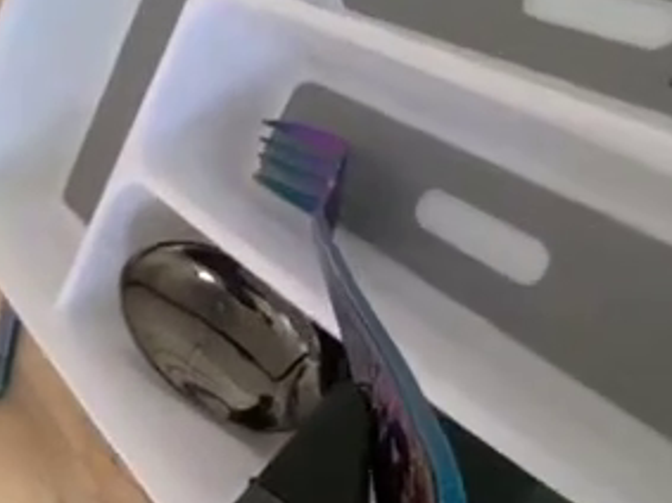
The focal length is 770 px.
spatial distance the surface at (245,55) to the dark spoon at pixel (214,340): 9.3 centimetres
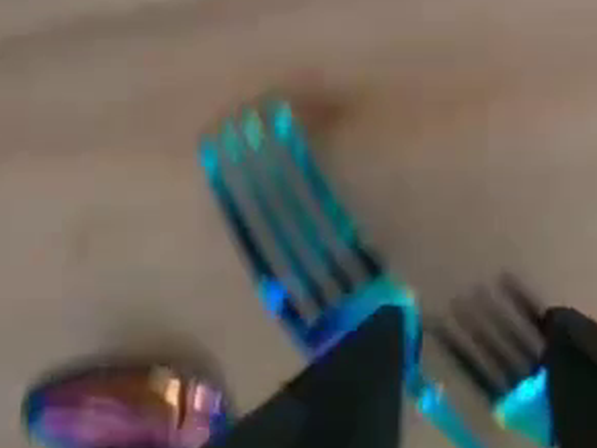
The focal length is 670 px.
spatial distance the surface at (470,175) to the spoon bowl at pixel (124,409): 9.9 centimetres
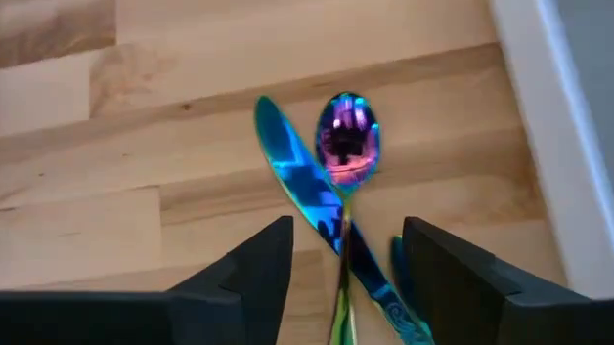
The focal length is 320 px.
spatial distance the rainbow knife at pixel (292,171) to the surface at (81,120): 12.8 centimetres
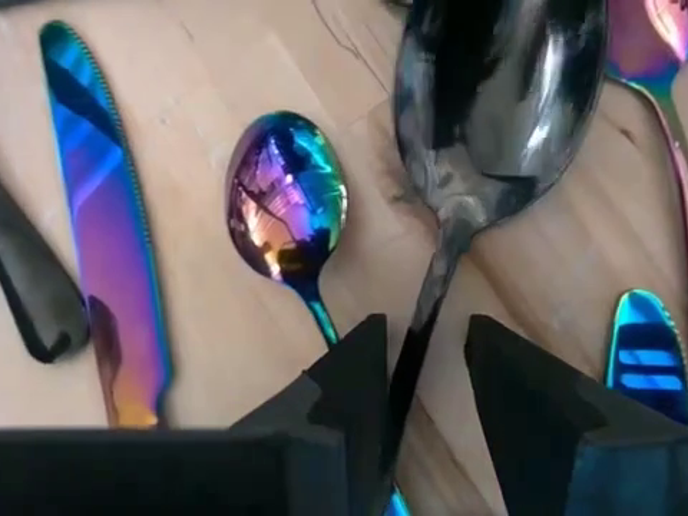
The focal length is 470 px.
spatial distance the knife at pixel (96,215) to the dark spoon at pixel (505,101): 10.2 centimetres
